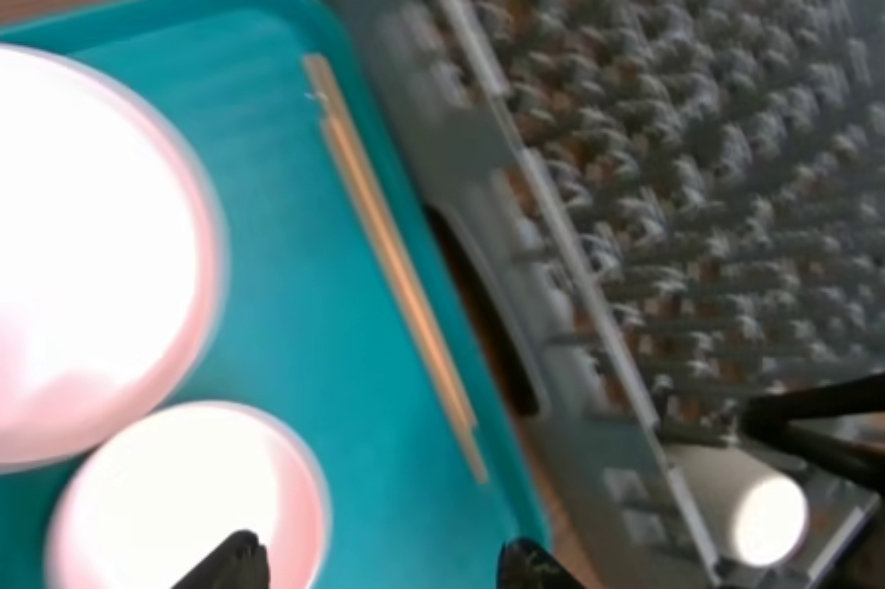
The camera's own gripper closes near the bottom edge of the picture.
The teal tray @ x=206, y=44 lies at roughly 34.2 cm from the camera.
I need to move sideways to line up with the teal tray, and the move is 9.6 cm left.
